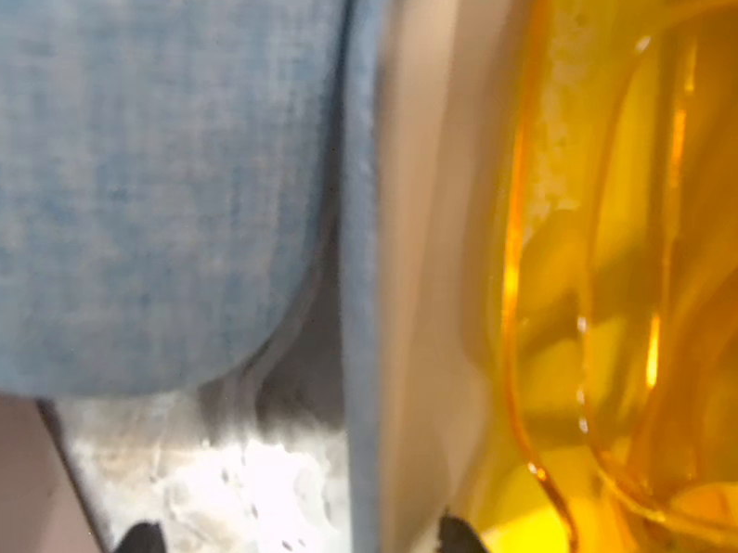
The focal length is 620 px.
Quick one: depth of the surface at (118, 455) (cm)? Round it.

11 cm.

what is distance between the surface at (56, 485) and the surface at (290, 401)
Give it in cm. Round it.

5 cm.

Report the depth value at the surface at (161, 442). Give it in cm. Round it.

11 cm.

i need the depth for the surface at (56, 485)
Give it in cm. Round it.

11 cm.

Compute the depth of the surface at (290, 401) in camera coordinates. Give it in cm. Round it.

10 cm.

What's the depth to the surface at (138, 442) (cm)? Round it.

11 cm.

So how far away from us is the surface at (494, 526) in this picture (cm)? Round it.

11 cm.

